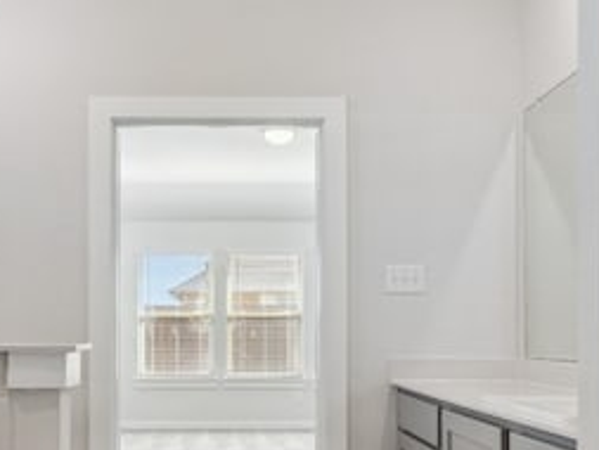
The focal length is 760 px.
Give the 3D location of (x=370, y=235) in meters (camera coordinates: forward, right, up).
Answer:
(3.41, 0.30, -0.06)

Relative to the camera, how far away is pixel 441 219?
3.46 metres

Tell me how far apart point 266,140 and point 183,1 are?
10.3ft

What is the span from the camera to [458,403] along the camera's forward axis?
2.37 meters

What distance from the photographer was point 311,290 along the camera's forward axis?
8.74 m

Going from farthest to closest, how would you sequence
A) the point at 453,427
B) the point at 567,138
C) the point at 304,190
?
1. the point at 304,190
2. the point at 567,138
3. the point at 453,427

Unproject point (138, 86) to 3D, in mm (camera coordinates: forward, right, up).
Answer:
(3386, -711, 592)

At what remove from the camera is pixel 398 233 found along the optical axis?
343cm

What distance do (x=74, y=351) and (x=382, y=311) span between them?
184cm

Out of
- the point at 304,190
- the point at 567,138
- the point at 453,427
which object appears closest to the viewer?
the point at 453,427

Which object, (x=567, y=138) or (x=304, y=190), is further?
(x=304, y=190)

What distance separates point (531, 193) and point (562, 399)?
1082 mm

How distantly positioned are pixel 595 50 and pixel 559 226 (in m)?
1.76

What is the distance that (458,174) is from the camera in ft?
11.5

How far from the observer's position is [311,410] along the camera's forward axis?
850 cm

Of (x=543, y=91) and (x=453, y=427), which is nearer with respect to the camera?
(x=453, y=427)

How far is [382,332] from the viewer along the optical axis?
132 inches

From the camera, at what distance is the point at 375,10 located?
3.56 metres

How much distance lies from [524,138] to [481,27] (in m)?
0.53

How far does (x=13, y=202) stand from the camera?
3.25 metres

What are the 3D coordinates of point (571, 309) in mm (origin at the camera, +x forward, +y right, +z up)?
(2851, 979, -318)

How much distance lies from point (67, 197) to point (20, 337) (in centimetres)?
64

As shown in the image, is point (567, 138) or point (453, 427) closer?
point (453, 427)
